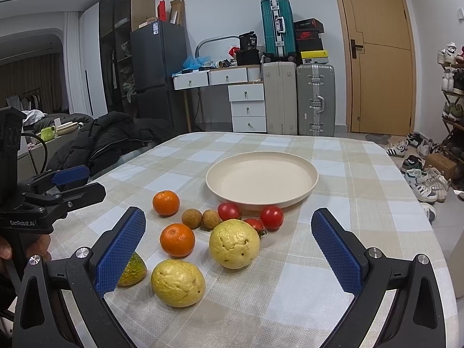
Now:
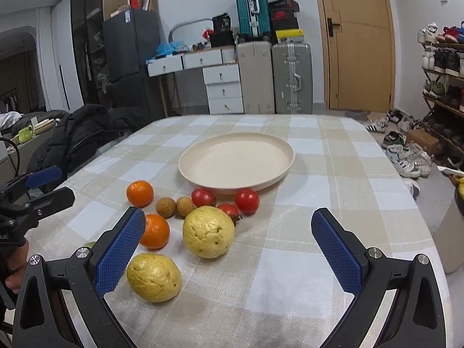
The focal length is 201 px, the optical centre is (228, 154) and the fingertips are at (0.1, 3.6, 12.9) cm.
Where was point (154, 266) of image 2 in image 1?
[182, 272]
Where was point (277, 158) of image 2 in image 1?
[301, 178]
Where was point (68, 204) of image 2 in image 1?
[98, 200]
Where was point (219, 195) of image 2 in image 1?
[244, 210]
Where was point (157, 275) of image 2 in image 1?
[184, 280]
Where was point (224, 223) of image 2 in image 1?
[251, 236]
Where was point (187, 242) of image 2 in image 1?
[214, 252]
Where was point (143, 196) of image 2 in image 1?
[170, 206]
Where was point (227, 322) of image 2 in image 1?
[245, 330]
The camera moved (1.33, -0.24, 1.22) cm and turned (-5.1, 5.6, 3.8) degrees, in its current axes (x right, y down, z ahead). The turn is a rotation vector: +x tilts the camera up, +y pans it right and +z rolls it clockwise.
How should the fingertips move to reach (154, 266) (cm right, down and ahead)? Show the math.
Same point in image 1: (182, 272)
Lens distortion: too large to triangulate
Depth ≈ 14.3 cm
Right of the camera ≈ -6.2 cm
Down from the camera ≈ 9.5 cm
From the fingertips = (right, down, depth) − fingertips = (-6.2, 9.5, 14.3) − (0.1, 3.6, 12.9) = (-6.3, 5.9, 1.4) cm
Is that point where the fingertips would close? no
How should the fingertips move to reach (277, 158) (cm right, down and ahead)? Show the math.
Same point in image 1: (301, 178)
Lens distortion: small
Without the rotation = (301, 178) rotated by (5.1, -5.6, -3.8) degrees = (280, 155)
Parallax in x = 280 − 277 = 3 px, too small to triangulate
Depth ≈ 36.5 cm
Right of the camera ≈ 9.2 cm
Down from the camera ≈ 0.8 cm
From the fingertips = (right, down, depth) − fingertips = (9.2, 0.8, 36.5) − (0.1, 3.6, 12.9) = (9.1, -2.8, 23.6) cm
Is that point where the fingertips would close? no
